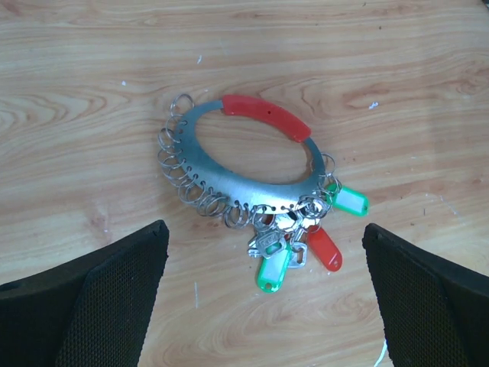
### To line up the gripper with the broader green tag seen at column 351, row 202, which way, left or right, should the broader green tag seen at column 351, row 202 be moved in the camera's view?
left

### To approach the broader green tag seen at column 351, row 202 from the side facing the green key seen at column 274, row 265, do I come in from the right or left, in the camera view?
left

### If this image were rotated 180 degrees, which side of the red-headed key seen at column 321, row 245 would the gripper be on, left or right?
right

